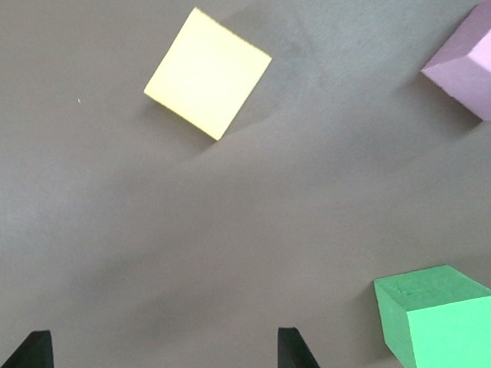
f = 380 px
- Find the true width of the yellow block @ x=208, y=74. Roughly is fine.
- Side to side, the width of the yellow block @ x=208, y=74 is about 60 millimeters.
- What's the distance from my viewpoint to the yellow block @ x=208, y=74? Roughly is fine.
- The z-distance from the camera to the yellow block @ x=208, y=74 is 249 millimeters.
